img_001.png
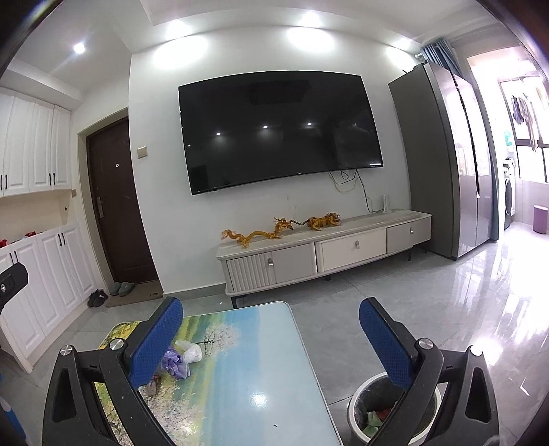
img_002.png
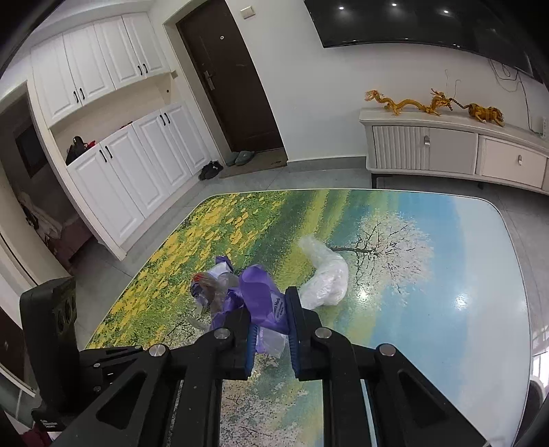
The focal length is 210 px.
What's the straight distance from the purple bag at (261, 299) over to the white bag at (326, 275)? about 0.09 metres
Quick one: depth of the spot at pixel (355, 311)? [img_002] about 0.17 metres
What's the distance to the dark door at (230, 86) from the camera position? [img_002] about 1.76 metres
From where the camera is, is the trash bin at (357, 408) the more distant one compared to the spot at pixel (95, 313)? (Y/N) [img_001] N
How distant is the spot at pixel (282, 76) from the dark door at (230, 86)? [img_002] about 1.06 metres
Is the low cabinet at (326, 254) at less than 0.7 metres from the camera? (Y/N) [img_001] N
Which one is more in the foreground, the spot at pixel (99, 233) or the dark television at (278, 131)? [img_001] the dark television at (278, 131)
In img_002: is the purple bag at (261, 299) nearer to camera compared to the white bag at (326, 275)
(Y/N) Y
